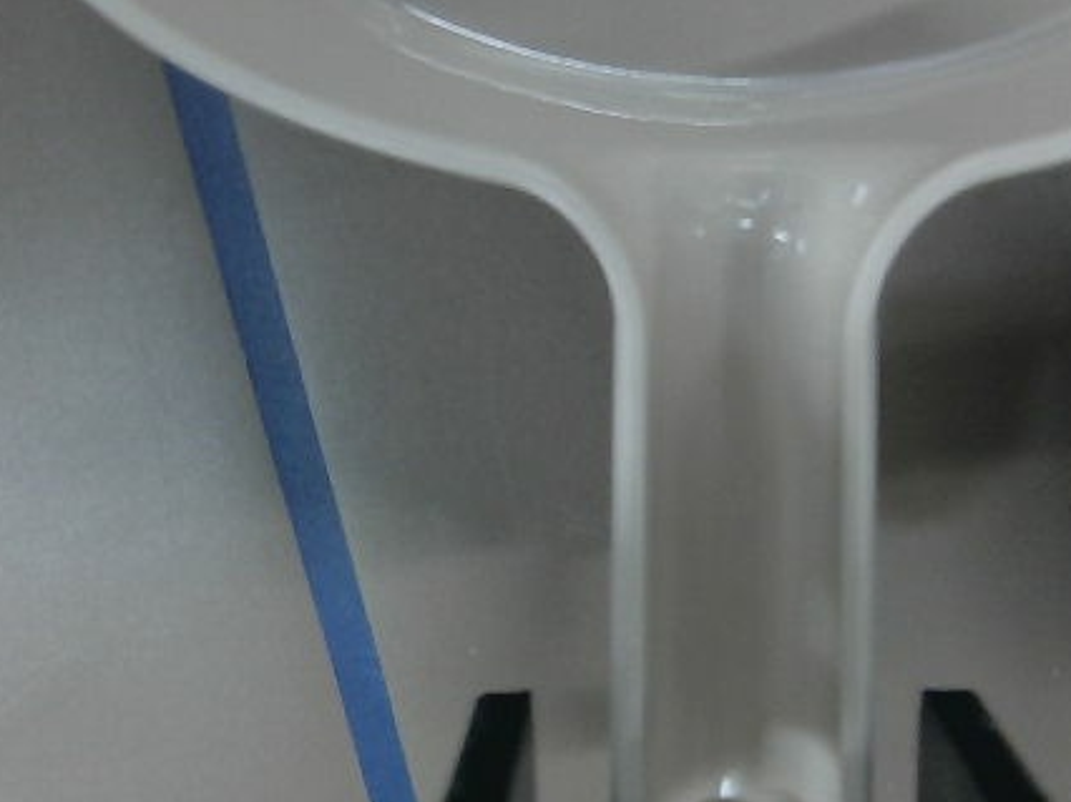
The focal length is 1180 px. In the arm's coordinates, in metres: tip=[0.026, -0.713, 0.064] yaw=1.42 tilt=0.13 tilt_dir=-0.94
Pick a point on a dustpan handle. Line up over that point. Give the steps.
Dustpan handle: at (740, 486)
Spot straight below the gripper: (733, 713)
Error right in the picture ≈ 0.000 m
Error up in the picture ≈ 0.030 m
Picture right, in the arm's axes = (cos(yaw), sin(yaw)) = (cos(1.42), sin(1.42)) = (0.150, 0.989)
Picture up, in the arm's axes = (-sin(yaw), cos(yaw)) = (-0.989, 0.150)
Move = error right * picture right + error up * picture up = 0.000 * (0.150, 0.989) + 0.030 * (-0.989, 0.150) = (-0.030, 0.004) m
Target = tip + move = (0.026, -0.713) + (-0.030, 0.004) = (-0.004, -0.709) m
Length of the move = sqrt((-0.030)^2 + 0.004^2) = 0.030 m
Already lined up (within 0.02 m)? 0.030 >= 0.02, so no
